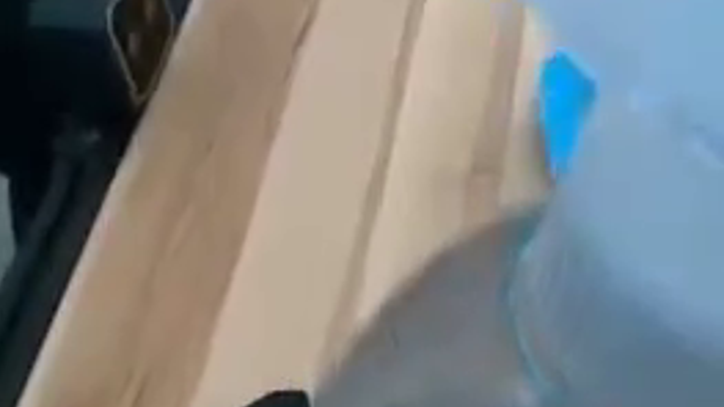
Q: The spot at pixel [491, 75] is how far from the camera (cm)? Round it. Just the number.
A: 38
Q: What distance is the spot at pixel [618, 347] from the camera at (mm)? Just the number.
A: 95
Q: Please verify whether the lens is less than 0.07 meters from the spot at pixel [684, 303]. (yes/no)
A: no
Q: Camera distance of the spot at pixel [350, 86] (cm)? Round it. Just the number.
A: 37
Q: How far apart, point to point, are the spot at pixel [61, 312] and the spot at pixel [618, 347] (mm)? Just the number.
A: 248
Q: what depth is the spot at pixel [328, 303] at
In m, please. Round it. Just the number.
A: 0.31
